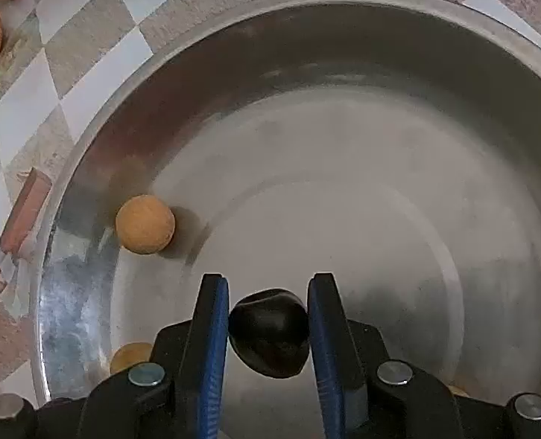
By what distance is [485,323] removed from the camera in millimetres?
137

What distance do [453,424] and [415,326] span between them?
84 millimetres

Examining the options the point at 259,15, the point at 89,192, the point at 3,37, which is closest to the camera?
the point at 259,15

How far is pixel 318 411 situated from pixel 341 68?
12.8cm

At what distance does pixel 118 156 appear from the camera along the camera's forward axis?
7.49 inches

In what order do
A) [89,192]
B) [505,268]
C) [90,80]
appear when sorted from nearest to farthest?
[505,268], [89,192], [90,80]

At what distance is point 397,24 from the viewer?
140 millimetres

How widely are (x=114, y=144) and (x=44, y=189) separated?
85 mm

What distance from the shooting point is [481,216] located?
14.2 centimetres

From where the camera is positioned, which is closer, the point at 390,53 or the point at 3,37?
the point at 390,53

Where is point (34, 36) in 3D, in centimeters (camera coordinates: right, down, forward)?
(-17.4, -13.1, 28.3)

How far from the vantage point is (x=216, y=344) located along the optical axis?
95 mm

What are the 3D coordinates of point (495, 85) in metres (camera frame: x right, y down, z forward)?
(0.071, -0.041, 0.127)

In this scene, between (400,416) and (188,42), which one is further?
(188,42)

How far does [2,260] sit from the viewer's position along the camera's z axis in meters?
0.250

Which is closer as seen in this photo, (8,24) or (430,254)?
(430,254)

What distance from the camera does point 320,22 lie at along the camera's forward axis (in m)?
0.154

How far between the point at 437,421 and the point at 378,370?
0.018m

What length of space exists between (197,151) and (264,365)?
103mm

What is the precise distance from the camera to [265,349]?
0.122 metres

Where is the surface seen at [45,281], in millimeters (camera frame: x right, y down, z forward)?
(-99, 30, 185)

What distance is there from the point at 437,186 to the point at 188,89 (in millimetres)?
106

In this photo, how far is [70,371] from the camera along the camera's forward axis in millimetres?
183
